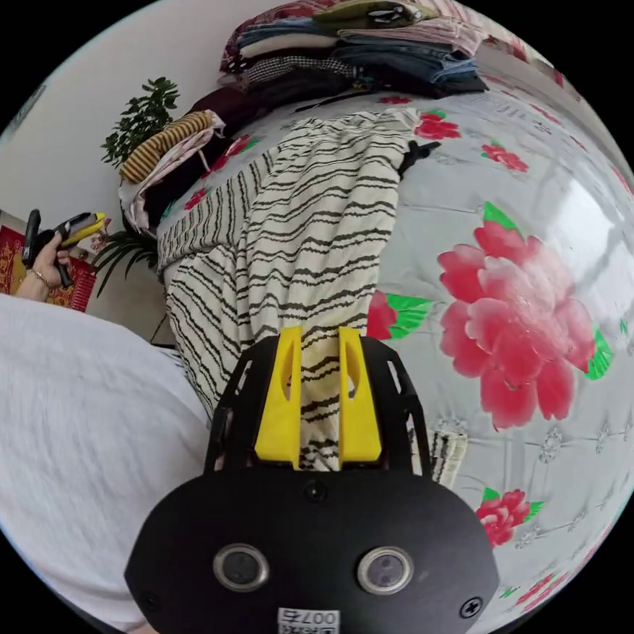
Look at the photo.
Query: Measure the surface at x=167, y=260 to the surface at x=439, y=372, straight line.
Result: 605 millimetres
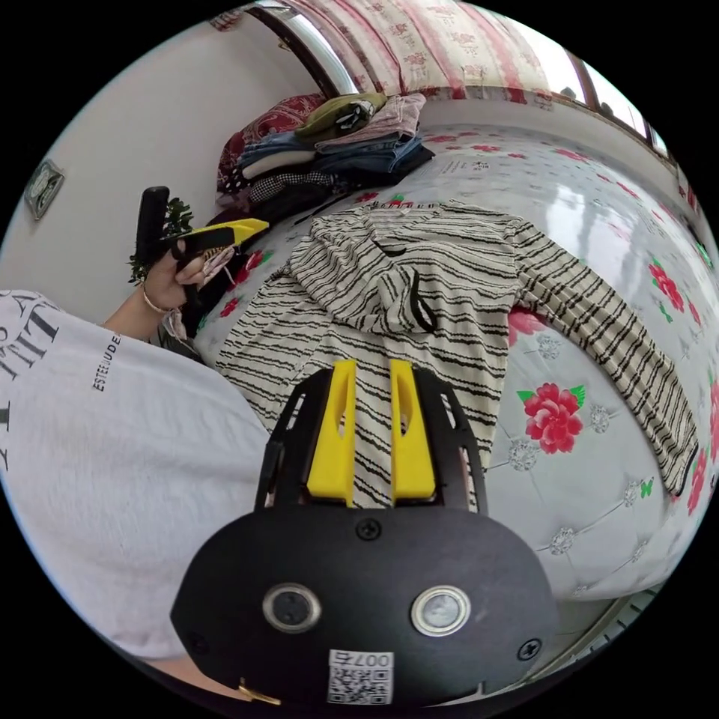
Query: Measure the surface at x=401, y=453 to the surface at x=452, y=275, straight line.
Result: 388 millimetres
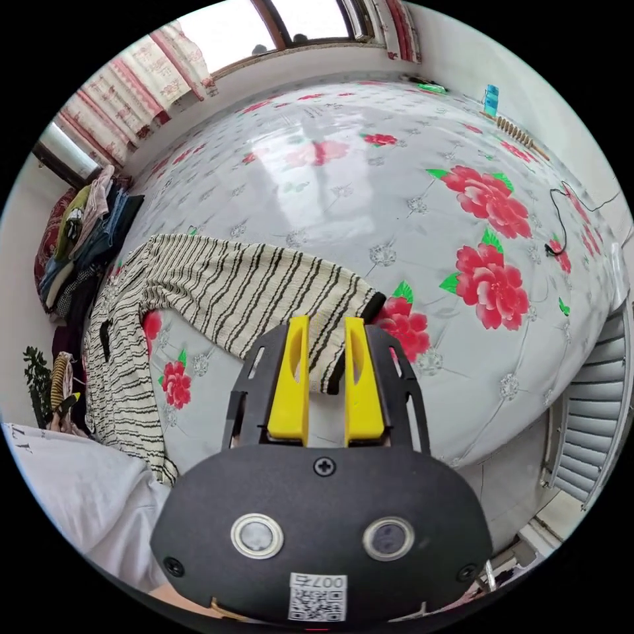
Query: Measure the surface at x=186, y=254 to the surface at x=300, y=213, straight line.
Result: 299 millimetres
